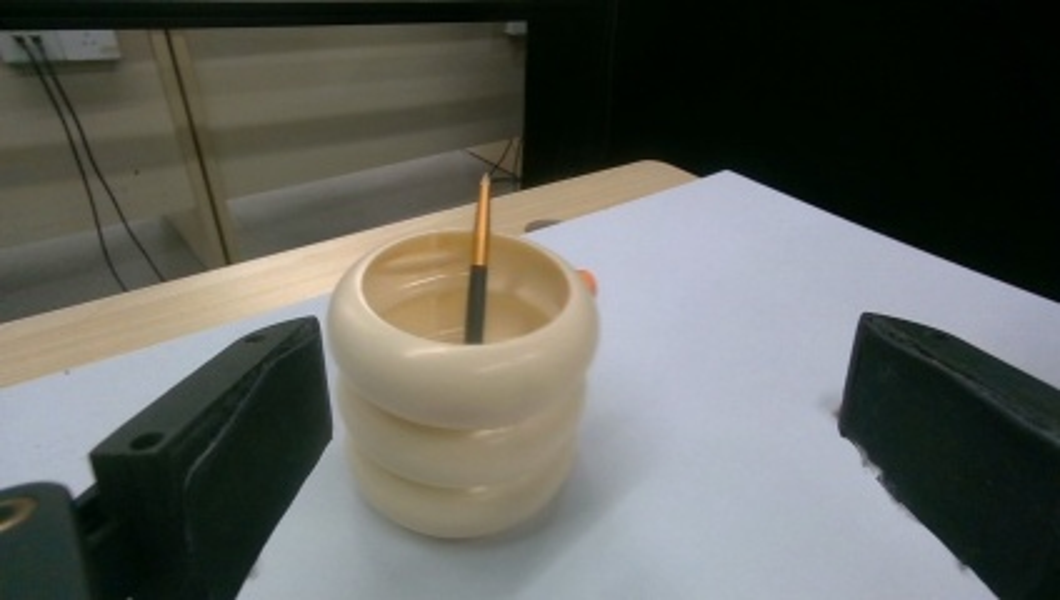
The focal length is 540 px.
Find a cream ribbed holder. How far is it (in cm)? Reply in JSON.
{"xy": [461, 413], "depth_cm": 17.6}
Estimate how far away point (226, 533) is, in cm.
6.3
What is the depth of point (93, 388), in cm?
26.8
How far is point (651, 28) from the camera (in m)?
1.258
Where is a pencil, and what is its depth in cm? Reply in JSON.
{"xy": [481, 238], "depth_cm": 23.2}
